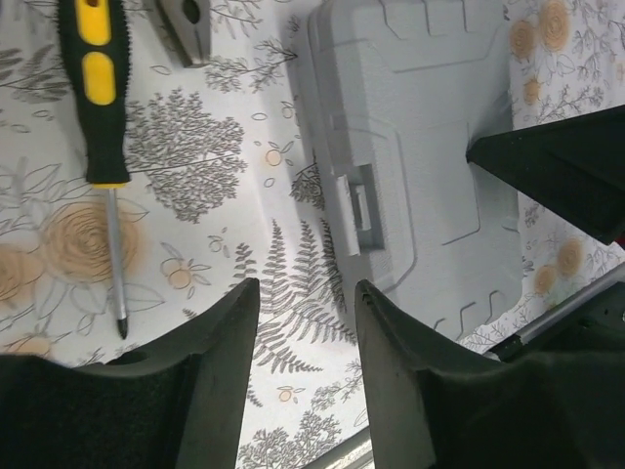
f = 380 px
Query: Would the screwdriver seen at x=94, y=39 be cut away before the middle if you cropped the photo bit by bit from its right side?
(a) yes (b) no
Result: b
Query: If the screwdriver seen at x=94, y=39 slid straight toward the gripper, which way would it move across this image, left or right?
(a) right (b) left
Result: a
